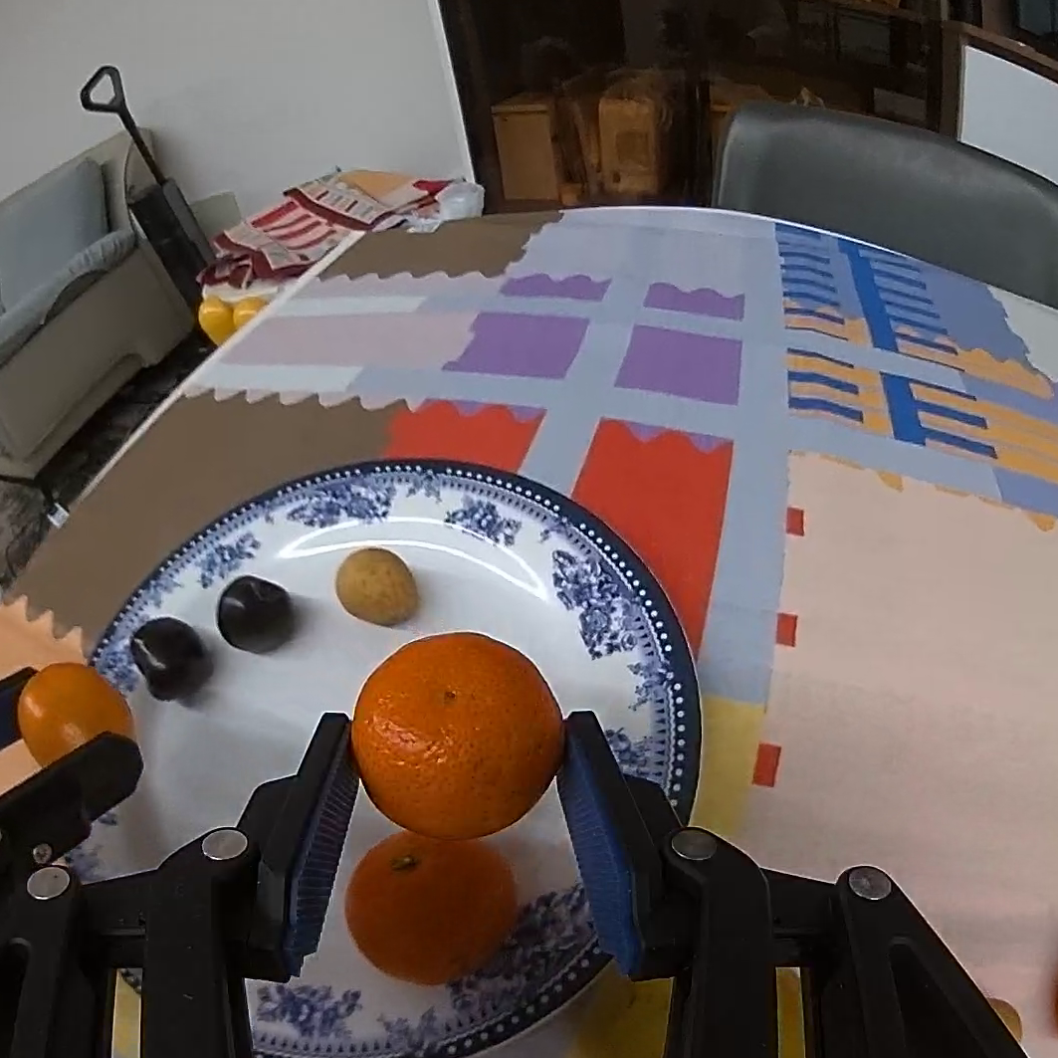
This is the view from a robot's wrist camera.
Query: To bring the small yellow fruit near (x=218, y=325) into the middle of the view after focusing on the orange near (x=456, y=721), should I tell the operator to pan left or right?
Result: left
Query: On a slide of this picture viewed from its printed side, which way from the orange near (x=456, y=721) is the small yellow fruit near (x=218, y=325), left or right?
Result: left
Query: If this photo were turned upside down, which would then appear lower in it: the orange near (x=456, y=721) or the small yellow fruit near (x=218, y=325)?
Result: the small yellow fruit
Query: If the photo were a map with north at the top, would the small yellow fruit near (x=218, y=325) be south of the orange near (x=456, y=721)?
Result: no
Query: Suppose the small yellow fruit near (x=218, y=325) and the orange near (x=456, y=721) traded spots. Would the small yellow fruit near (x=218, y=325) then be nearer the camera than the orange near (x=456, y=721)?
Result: yes
